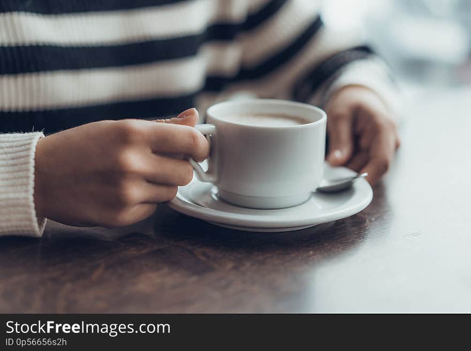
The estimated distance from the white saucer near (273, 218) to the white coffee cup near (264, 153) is 0.050 metres.
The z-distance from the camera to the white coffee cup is 0.532 metres.
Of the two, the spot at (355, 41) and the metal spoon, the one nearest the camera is the metal spoon.
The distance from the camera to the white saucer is 0.511 metres.
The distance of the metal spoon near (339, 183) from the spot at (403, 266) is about 0.111 metres.
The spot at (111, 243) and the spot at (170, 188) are 0.057 metres apart.
